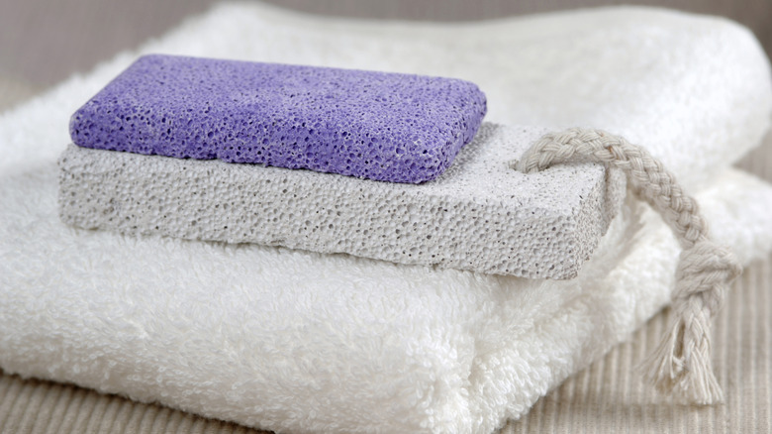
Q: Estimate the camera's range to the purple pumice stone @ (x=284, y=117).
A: roughly 12.1 inches
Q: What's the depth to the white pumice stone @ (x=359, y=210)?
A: roughly 11.9 inches
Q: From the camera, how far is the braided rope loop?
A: roughly 12.5 inches
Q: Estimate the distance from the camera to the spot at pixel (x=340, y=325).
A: roughly 11.6 inches
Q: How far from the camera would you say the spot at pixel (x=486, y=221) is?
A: roughly 11.6 inches
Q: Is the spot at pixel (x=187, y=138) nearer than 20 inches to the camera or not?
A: yes
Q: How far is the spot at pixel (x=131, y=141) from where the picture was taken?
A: roughly 12.4 inches
